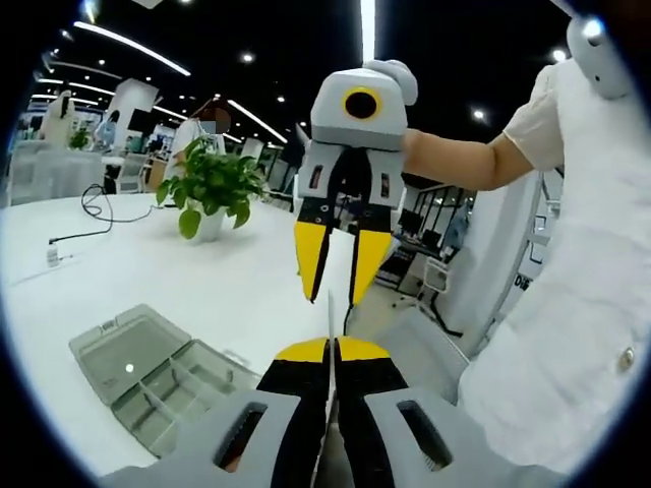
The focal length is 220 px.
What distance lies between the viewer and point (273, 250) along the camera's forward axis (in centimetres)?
78.2

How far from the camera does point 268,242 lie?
852mm

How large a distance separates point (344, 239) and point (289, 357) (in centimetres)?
140.6

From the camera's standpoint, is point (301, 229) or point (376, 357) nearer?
point (376, 357)

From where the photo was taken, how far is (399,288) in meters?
2.992

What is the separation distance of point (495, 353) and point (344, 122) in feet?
0.754

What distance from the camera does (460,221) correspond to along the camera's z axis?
244.0cm

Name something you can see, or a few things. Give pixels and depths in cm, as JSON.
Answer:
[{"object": "potted plant", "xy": [209, 187], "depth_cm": 54.1}]

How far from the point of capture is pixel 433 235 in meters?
3.276

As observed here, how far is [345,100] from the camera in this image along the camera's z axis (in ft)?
0.419

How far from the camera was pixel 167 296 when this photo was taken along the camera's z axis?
311 millimetres

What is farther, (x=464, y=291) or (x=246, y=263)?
(x=464, y=291)

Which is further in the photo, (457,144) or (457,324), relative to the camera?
(457,324)

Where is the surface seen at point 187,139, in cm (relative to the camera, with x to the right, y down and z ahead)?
(-97.2, -70.6, 109.8)

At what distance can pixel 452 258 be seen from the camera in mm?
2428

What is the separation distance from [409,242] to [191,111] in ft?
18.449

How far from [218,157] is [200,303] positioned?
0.466m

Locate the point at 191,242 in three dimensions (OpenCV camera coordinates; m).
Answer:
(-0.431, -0.002, 0.569)
